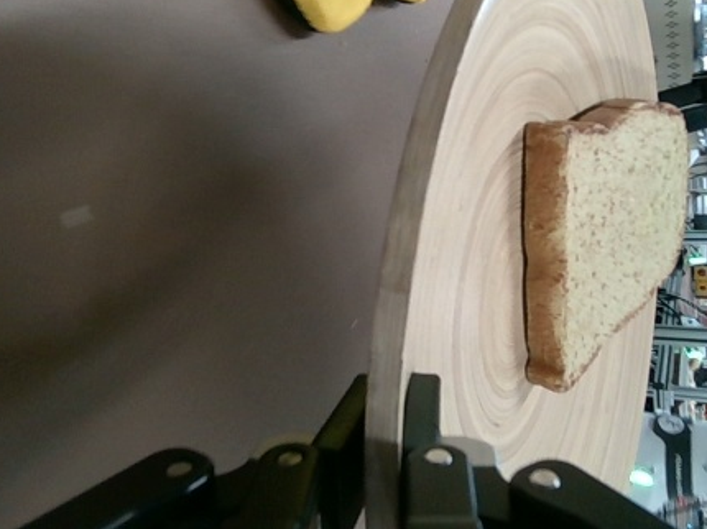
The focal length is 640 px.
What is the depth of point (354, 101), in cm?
38.0
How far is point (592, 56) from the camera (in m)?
0.282
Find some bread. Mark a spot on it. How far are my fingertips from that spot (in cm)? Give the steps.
Where the fingertips would meet: at (389, 435), depth ≈ 16.4 cm
Bread: at (605, 174), depth ≈ 27.5 cm
Forward = object depth - fingertip depth = 27.5 - 16.4 = 11.1 cm
Right of the fingertips ≈ 8.6 cm
Down from the fingertips ≈ -7.1 cm
Distance = √(forward² + right² + down²) = √(11.1² + 8.6² + (-7.1)²) = 15.7 cm
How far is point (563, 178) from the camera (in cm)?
24.7
